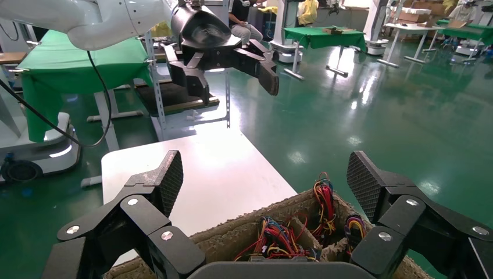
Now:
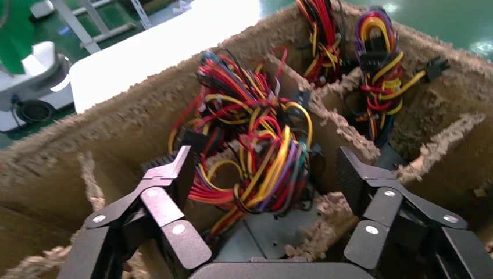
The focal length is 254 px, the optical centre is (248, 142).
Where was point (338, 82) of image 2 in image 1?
[334, 245]
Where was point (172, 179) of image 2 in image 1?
on the gripper
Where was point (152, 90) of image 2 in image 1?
[229, 229]
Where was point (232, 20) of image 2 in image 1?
[244, 150]
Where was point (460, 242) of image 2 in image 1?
on the gripper
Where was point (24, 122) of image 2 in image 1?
[3, 180]
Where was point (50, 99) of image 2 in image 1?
[43, 163]
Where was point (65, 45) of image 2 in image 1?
[73, 115]
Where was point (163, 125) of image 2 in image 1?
[226, 250]
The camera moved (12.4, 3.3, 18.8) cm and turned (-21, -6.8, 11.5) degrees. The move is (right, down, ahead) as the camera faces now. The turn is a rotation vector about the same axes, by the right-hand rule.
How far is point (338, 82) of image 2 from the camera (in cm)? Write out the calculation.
In image 1: (334, 245)
Lens distortion: small
With the camera's turn undone = (334, 245) rotated by (21, 6.8, -11.5) degrees = (372, 128)
Parallax in y = 128 - 82 = 46 px
Pixels from centre = 128 - 142 = -14 px
Depth = (focal length · move down - pixels from centre · move ahead) / parallax = (254 · 3.3 - (-14) · 18.8) / 46 = (838.2 - (-263.2)) / 46 = 1101.4 / 46 = 23.9 cm
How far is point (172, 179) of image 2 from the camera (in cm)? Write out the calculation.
In image 1: it moves with the camera, so can't triangulate
Depth ≈ 11.7 cm
